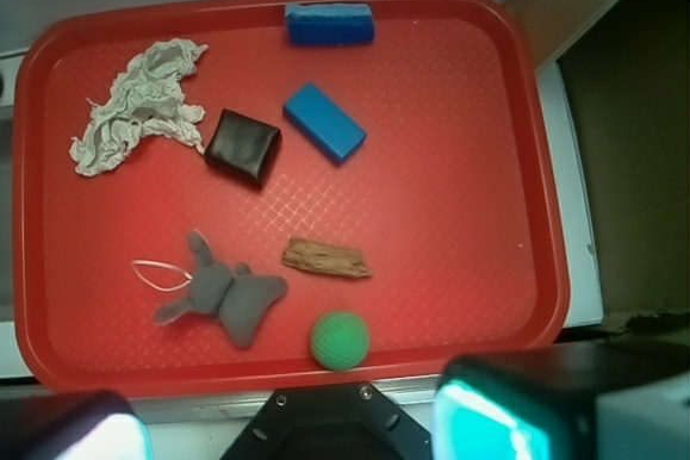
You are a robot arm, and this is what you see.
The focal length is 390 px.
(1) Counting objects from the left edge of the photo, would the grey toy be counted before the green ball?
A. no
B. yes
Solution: B
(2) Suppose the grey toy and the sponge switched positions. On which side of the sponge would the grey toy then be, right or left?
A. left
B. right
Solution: B
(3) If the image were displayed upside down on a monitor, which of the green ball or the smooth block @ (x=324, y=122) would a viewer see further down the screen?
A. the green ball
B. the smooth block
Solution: B
